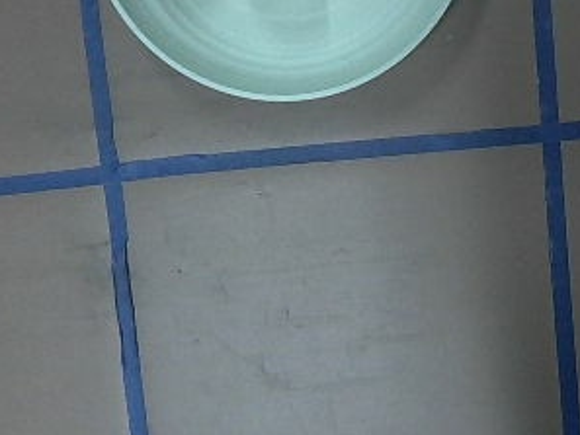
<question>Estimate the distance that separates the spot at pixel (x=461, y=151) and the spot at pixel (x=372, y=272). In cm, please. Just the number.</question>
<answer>8.3</answer>
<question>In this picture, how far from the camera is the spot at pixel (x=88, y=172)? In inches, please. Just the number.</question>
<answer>20.1</answer>
